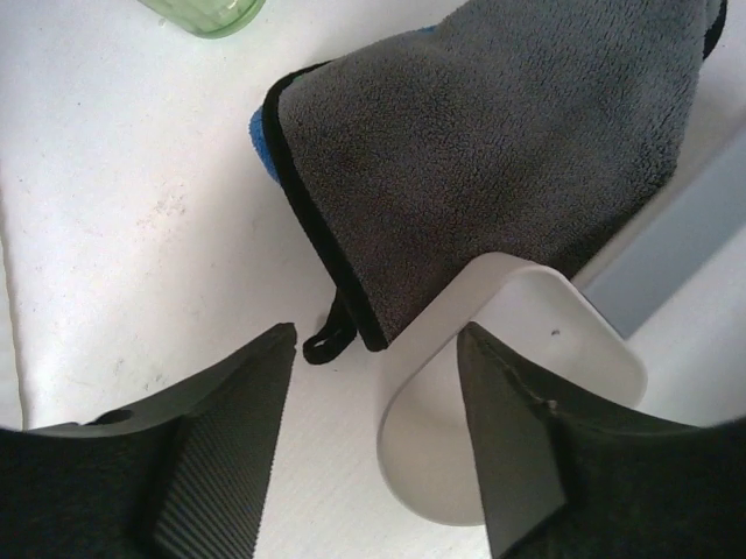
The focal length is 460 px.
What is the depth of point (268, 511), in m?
0.204
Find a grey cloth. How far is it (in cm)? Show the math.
Pixel: (516, 128)
Edge pixels: (302, 222), (697, 70)
Span in the image = √((697 − 302)² + (222 − 70)²) = 423 px
True span ≈ 14.5 cm
Depth = focal length × true span / span in the image = 460 × 14.5 / 423 = 15.8 cm
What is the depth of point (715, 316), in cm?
16.7
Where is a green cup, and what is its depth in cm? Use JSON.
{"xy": [205, 18], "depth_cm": 22.2}
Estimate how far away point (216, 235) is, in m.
0.228
